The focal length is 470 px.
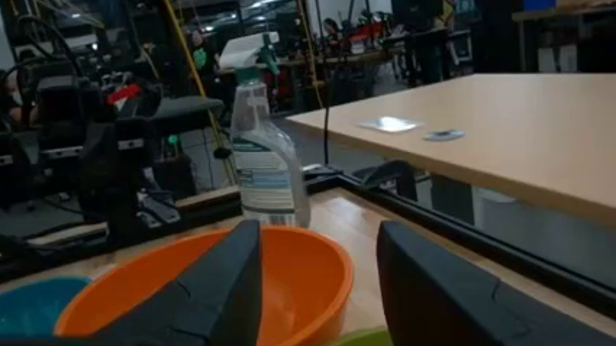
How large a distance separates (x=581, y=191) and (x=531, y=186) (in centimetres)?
6.0

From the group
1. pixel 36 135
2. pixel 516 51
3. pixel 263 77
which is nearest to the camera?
pixel 36 135

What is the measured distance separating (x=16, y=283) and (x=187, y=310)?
74.0 centimetres

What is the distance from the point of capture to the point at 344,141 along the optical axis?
114.1 centimetres

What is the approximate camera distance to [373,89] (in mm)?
4998

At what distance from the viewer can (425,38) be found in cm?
442.9

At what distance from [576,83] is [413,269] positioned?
1362 mm

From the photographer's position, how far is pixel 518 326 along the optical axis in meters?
0.063

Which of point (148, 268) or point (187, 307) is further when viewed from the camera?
point (148, 268)

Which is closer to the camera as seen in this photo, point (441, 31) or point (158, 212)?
point (158, 212)

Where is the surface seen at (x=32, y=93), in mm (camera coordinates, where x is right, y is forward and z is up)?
(-335, 540, 97)

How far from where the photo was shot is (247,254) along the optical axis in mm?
85

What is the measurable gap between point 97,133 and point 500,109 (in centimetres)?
89.3

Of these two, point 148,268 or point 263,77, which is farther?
point 263,77

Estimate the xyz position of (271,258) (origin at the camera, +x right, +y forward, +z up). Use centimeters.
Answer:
(-3.5, 44.3, -8.0)

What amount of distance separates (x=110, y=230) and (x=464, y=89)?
3.832 feet

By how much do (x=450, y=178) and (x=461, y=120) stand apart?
1.033 ft

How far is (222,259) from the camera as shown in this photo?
8.2 cm

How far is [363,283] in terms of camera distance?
0.511 m

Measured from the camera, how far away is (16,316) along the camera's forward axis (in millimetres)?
448

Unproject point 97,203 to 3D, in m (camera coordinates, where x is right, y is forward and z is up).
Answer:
(-0.327, 0.704, -0.047)

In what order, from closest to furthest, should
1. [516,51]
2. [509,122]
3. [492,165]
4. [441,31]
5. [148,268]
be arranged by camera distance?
[148,268] → [492,165] → [509,122] → [516,51] → [441,31]

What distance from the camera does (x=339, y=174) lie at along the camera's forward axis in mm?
869
